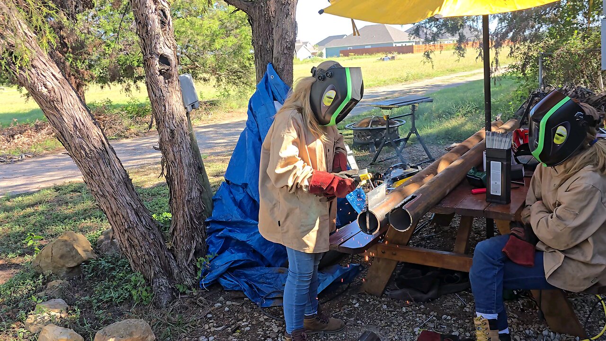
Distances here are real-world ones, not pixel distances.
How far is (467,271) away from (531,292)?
464 mm

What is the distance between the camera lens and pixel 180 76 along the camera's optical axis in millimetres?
4320

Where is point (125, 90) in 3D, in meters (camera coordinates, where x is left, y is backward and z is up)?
(6.10, -16.05, 2.74)

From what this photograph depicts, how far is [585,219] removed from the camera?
229 centimetres

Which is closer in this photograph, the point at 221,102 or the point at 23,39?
the point at 23,39

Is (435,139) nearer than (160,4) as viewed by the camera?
No

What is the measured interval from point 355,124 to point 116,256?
559 cm

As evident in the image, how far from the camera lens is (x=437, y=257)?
341 centimetres

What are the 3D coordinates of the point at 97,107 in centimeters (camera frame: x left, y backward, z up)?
(730, -1656, 223)

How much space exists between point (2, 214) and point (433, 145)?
746 centimetres

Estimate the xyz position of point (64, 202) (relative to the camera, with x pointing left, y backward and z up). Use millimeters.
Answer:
(3758, -7355, -504)

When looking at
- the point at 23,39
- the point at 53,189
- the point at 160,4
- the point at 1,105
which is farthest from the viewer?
the point at 1,105

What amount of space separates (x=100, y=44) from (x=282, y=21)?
1139 centimetres

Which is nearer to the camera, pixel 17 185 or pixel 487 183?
pixel 487 183

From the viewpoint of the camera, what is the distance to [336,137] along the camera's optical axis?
3.21 meters

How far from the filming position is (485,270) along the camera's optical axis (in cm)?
260

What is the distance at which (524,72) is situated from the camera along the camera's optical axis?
9430 millimetres

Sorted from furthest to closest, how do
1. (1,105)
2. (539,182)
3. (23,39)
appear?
(1,105)
(23,39)
(539,182)

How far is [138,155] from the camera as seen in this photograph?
11133 mm

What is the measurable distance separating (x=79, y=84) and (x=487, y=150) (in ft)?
42.6

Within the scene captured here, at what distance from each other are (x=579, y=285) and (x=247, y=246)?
2.63 m

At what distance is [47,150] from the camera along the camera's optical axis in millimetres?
12703

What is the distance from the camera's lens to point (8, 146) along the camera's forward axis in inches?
511
